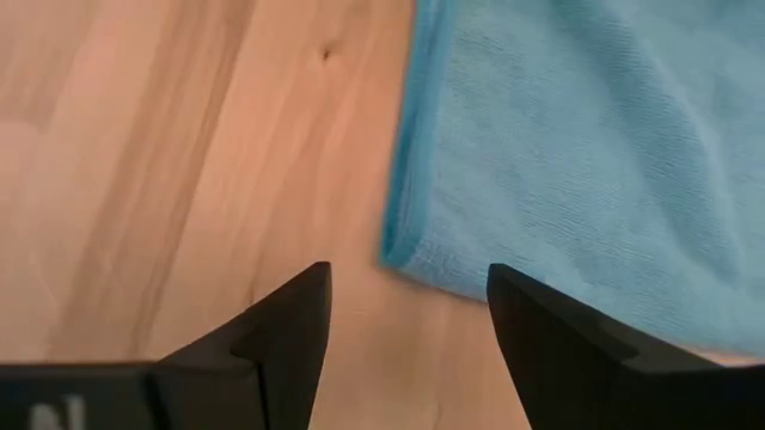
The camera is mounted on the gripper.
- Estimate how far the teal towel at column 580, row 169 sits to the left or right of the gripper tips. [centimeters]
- right 6.7 centimeters
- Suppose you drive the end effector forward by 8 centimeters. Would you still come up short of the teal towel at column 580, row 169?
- no
